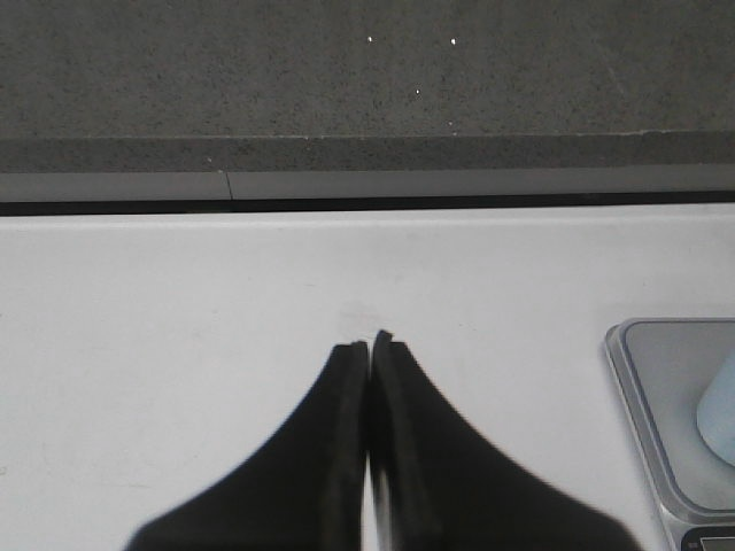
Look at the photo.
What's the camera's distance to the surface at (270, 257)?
51.9 centimeters.

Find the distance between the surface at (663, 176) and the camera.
54.6 centimeters.

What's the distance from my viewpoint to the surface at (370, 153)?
49.9 centimeters.

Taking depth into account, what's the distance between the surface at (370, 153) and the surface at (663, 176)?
28.6 centimeters.

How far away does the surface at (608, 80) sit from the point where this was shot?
54.6 centimeters.

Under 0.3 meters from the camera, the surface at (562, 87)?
Nope.

